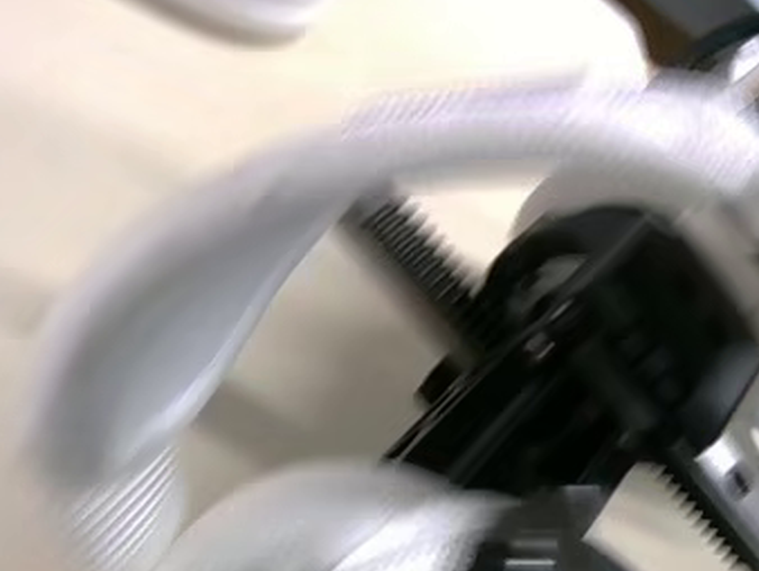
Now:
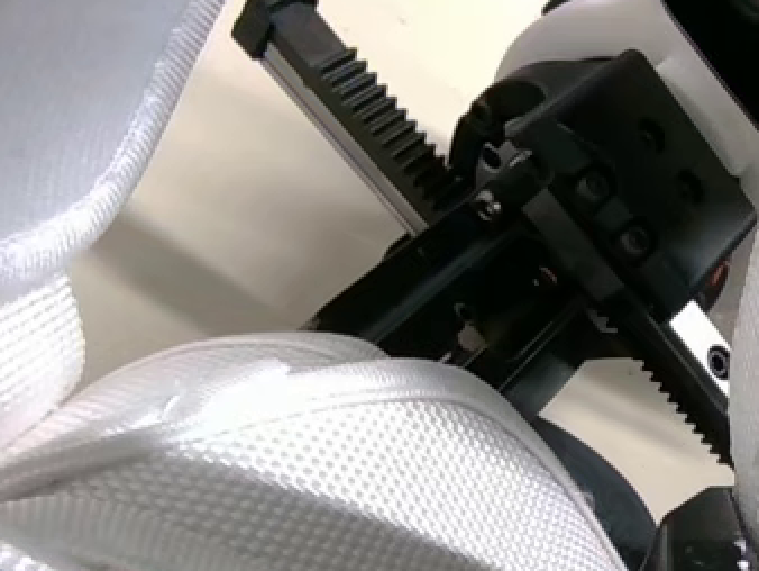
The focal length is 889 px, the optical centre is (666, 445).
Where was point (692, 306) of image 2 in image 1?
[718, 440]
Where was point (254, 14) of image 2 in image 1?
hidden
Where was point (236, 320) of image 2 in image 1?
[271, 436]
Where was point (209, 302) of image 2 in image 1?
[245, 419]
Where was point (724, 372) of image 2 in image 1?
[742, 488]
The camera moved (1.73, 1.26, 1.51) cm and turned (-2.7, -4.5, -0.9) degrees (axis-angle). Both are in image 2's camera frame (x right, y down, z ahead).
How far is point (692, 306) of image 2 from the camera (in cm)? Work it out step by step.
Same point in image 1: (718, 440)
Lens distortion: small
Corrected for the turn = (718, 440) rotated by (2.7, 4.5, 0.9) degrees = (789, 399)
Shift in x = 789 - 692 = 97 px
Pixels from centre = 789 - 666 = 123 px
Depth = (focal length × move right - pixels from centre × move ahead) / shift = (889 × 1.73 - 123 × 1.51) / 97 = (1537.97 - 185.73) / 97 = 1352.24 / 97 = 13.9 cm
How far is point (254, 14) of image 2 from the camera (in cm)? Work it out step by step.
Same point in image 1: hidden, so can't triangulate
Estimated depth ≈ 14.4 cm
